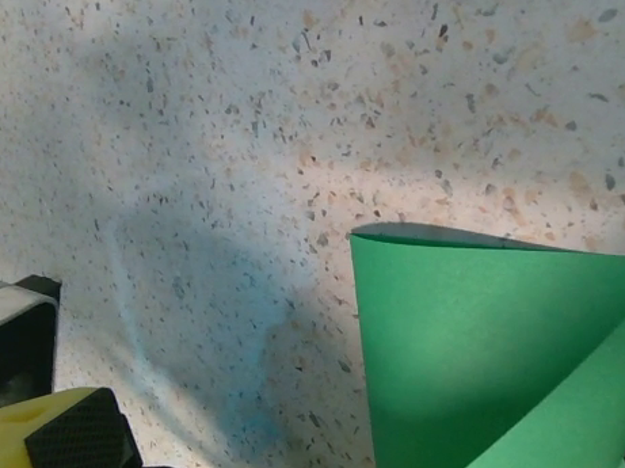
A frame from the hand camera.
Right now, the curled paper seen at 502,361 is 3 cm from the gripper tips.
